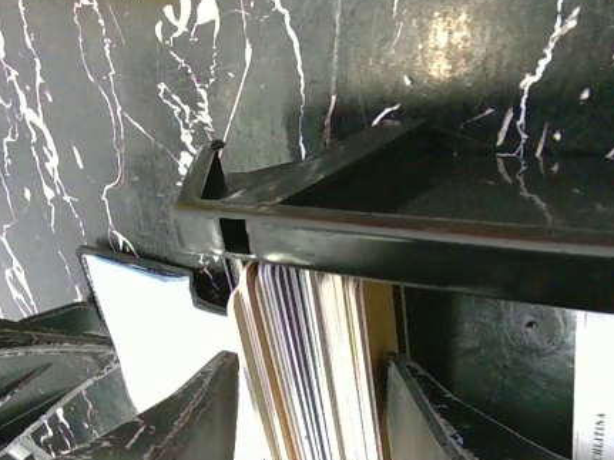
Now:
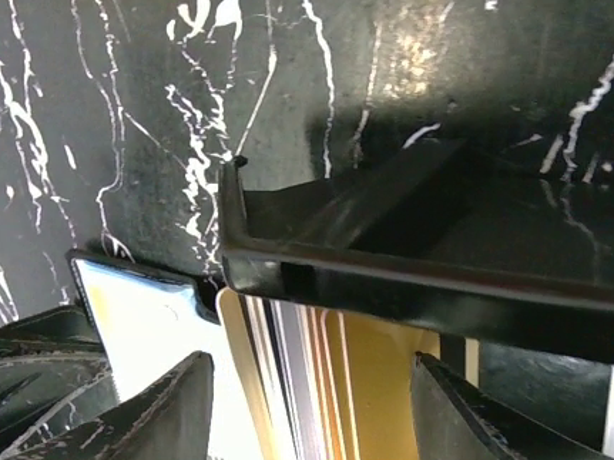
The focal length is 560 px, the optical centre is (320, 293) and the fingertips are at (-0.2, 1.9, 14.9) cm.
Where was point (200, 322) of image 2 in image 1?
[196, 311]
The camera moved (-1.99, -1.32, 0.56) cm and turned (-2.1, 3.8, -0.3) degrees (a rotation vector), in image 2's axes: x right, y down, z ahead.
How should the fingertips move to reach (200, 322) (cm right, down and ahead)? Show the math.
Match in image 1: (196, 311)
Lens distortion: small
Corrected for the turn = (196, 311) rotated by (2.1, -3.8, 0.3) degrees = (156, 290)
Shift in x = 156 - 200 = -44 px
Pixels from centre = 156 - 320 = -164 px
Depth = (focal length · move right - pixels from centre · move ahead) / shift = (560 · (-1.99) - (-164) · 0.56) / (-44) = (-1114.4 - (-91.84)) / (-44) = -1022.56 / (-44) = 23.2 cm
Right of the camera = (x - centre x) · depth / focal length = (200 - 320) · 23.2 / 560 = -5.0 cm
Down from the camera = (y - centre y) · depth / focal length = (322 - 293) · 23.2 / 560 = 1.2 cm
Offset = (right, down, depth) - fingertips = (-5.0, 1.2, 23.2) - (-0.2, 1.9, 14.9) = (-4.8, -0.7, 8.3) cm
Between the fingers? no
